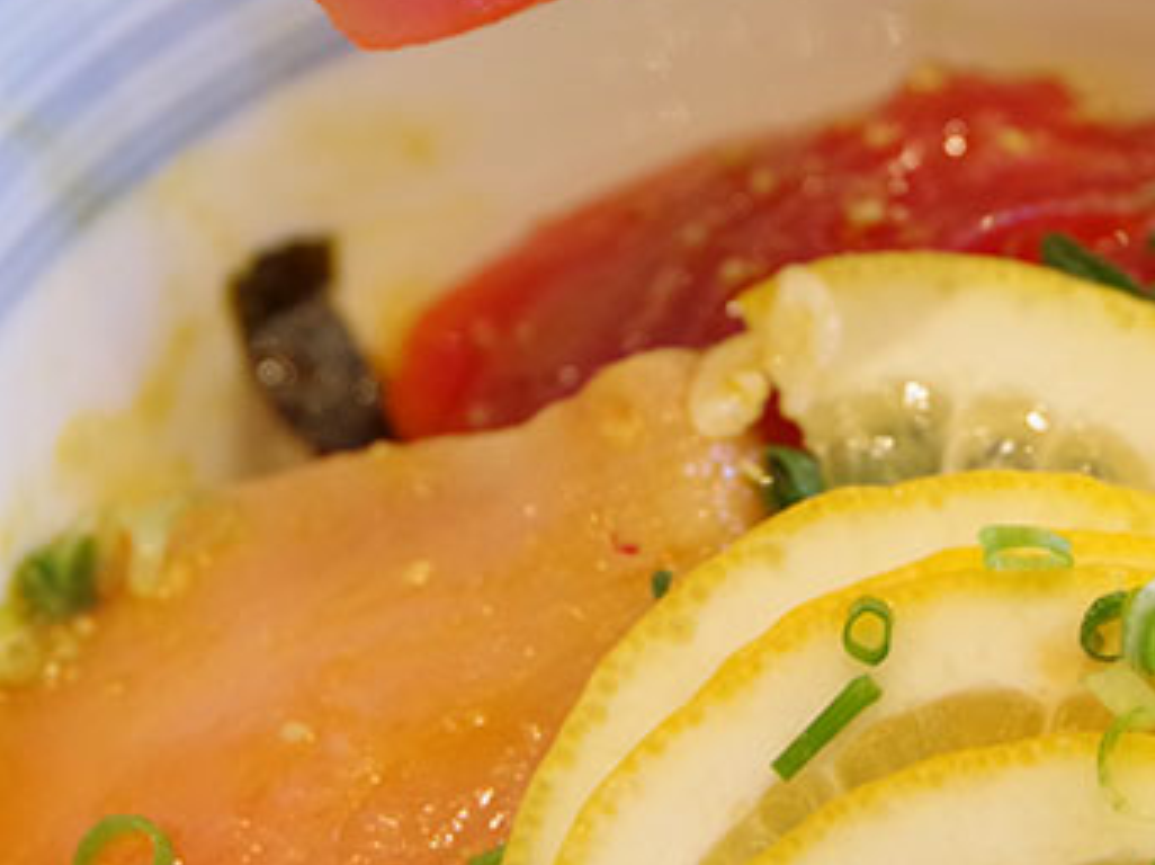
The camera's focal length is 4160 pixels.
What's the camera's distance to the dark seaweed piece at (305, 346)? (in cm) 24.0
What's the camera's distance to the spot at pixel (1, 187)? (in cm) 22.6
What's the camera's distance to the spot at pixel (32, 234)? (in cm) 22.7
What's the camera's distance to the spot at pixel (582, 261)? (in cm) 24.5
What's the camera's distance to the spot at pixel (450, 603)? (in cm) 21.9
